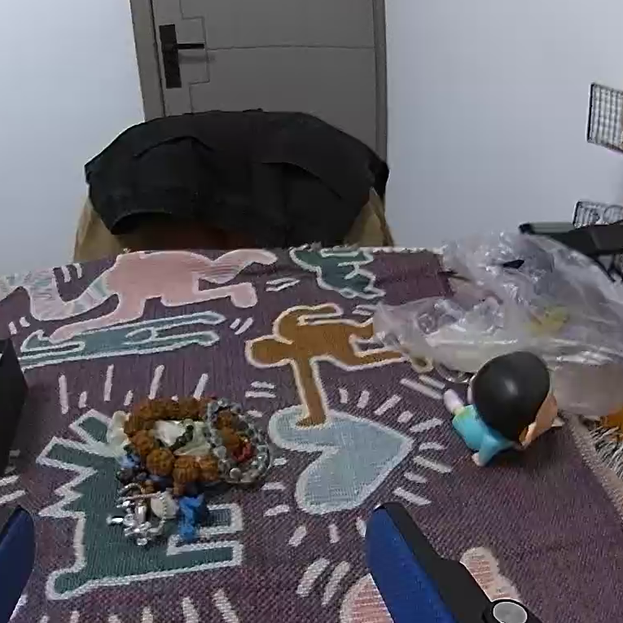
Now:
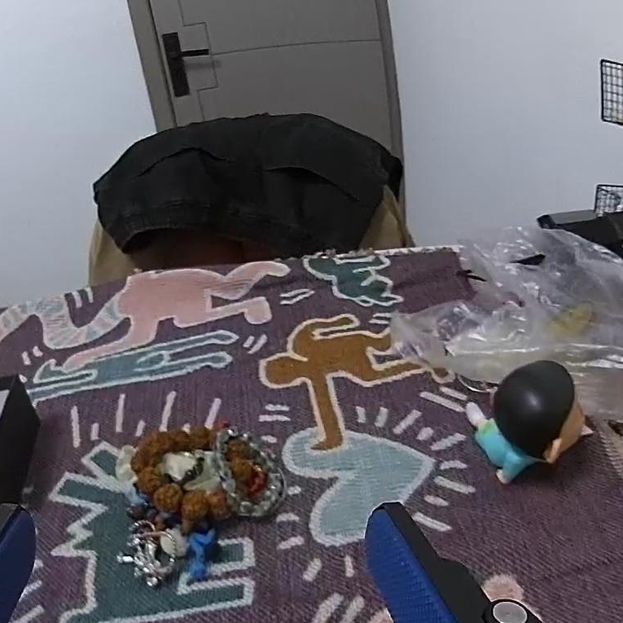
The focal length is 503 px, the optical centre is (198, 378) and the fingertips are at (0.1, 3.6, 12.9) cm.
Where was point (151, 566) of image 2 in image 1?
[141, 527]
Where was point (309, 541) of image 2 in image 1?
[294, 509]
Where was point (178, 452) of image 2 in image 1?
[168, 420]
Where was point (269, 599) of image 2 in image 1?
[257, 562]
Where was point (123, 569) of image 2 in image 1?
[112, 530]
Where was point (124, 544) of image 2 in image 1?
[113, 506]
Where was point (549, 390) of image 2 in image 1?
[525, 378]
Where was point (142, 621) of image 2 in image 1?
[132, 581]
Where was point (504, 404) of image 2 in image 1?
[482, 389]
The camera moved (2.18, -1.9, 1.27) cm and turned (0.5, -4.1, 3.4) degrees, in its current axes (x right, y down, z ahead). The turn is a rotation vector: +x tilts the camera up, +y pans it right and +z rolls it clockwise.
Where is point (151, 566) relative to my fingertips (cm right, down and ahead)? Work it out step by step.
In image 1: (141, 527)
Lens distortion: small
Without the rotation = (141, 527) rotated by (-0.5, 4.1, -3.4) degrees = (186, 533)
Shift in x = 186 − 151 = 35 px
Pixels from centre = 186 − 198 = -12 px
Depth = (focal length × move right − pixels from centre × move ahead) ÷ shift = (503 × 2.18 − (-12) × 1.27) ÷ 35 = (1096.54 − (-15.24)) ÷ 35 = 1111.78 ÷ 35 = 31.8 cm
Right of the camera ≈ -3.2 cm
Down from the camera ≈ 12.5 cm
Offset = (right, down, depth) − fingertips = (-3.2, 12.5, 31.8) − (0.1, 3.6, 12.9) = (-3.3, 8.9, 18.9) cm
Would the fingertips close on that exact spot? no
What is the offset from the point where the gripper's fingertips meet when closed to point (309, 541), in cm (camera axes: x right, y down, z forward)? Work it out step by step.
In image 1: (294, 509)
Lens distortion: too large to triangulate
Estimated depth ≈ 31.3 cm
Right of the camera ≈ 7.3 cm
Down from the camera ≈ 10.8 cm
Offset = (right, down, depth) − fingertips = (7.3, 10.8, 31.3) − (0.1, 3.6, 12.9) = (7.2, 7.2, 18.4) cm
Would the fingertips close on that exact spot? no
